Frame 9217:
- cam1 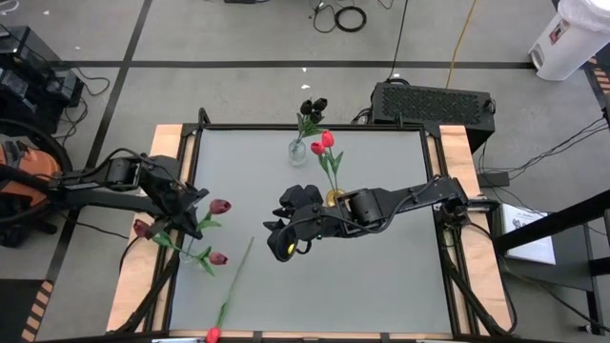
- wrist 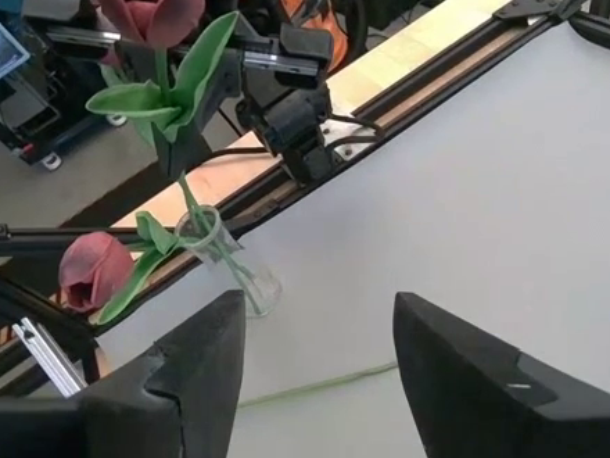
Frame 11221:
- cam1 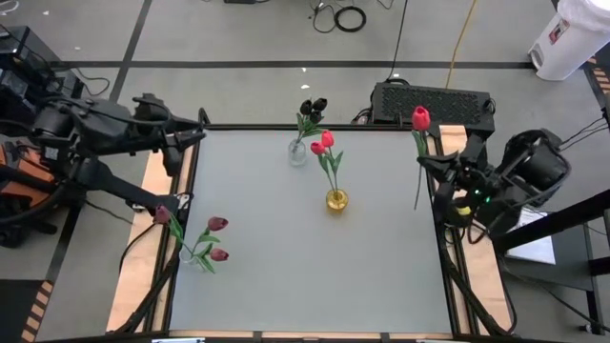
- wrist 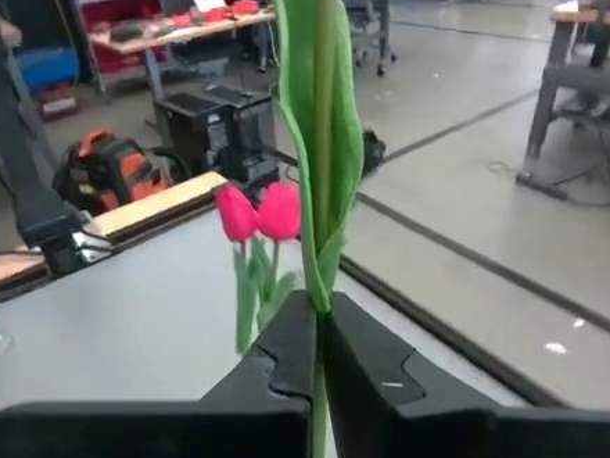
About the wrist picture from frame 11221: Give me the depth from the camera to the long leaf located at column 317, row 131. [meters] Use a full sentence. The distance from the camera to the long leaf located at column 317, row 131 is 0.086 metres.
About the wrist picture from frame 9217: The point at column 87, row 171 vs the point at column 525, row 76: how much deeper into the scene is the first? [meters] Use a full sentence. Along the optical axis, the point at column 87, row 171 is offset behind the point at column 525, row 76 by 1.732 metres.
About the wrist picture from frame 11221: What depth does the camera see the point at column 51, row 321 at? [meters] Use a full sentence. The estimated depth of the point at column 51, row 321 from the camera is 0.679 metres.
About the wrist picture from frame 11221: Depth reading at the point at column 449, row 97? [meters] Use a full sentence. The camera is separated from the point at column 449, row 97 by 3.714 metres.
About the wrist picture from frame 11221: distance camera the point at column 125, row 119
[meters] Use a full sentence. The depth at the point at column 125, row 119 is 3.669 metres.
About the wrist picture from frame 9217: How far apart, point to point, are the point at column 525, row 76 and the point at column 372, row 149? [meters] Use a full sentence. The straight-line distance between the point at column 525, row 76 and the point at column 372, row 149 is 0.201 metres.
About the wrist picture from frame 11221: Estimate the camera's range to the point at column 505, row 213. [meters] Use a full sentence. The depth of the point at column 505, row 213 is 2.375 metres.
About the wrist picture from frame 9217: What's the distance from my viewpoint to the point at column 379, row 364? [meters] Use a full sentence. In camera coordinates, the point at column 379, row 364 has a depth of 0.419 metres.
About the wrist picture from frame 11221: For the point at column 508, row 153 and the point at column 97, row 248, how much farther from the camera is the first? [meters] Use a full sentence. The front-to-back separation from the point at column 97, row 248 back to the point at column 508, row 153 is 2.099 metres.
